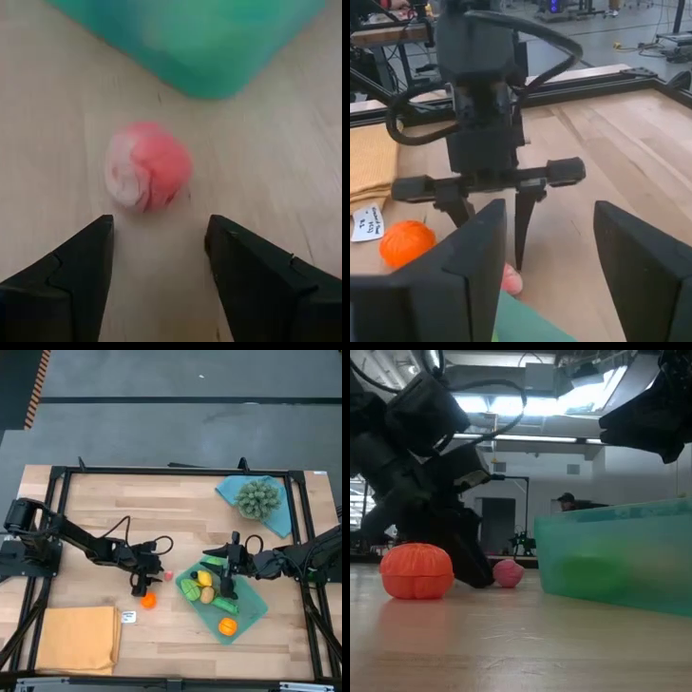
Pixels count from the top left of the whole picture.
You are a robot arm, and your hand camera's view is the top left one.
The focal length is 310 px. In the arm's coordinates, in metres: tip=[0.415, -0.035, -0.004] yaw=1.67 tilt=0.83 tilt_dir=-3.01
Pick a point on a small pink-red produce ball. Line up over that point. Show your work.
Small pink-red produce ball: pixel (147, 166)
Spot straight below the gripper: (158, 229)
Offset right in the picture ≈ -0.004 m
Offset up in the picture ≈ 0.013 m
Picture right, in the arm's axes = (cos(yaw), sin(yaw)) = (cos(1.67), sin(1.67)) = (-0.099, 0.995)
Picture up, in the arm's axes = (-sin(yaw), cos(yaw)) = (-0.995, -0.099)
Move = offset right × picture right + offset up × picture up = -0.004 × (-0.099, 0.995) + 0.013 × (-0.995, -0.099) = (-0.013, -0.005) m
New position = tip + move = (0.415, -0.035) + (-0.013, -0.005) = (0.402, -0.040) m
Length of the move = √((-0.013)² + (-0.005)²) = 0.014 m
Lined up already (within 0.02 m)? 0.014 < 0.02, so yes
